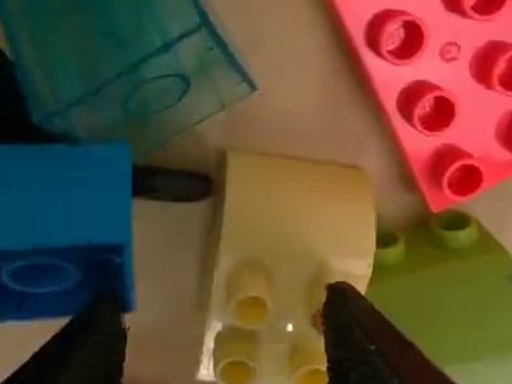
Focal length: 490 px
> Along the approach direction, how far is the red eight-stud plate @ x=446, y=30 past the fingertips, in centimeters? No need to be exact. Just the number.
2
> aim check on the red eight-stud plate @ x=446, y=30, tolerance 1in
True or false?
False
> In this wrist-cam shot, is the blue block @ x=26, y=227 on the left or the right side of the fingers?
left
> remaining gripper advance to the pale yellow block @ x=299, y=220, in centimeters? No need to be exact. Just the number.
1
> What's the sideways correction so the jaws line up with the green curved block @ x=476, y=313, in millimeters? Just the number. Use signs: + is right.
51
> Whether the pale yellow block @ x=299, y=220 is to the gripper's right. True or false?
True
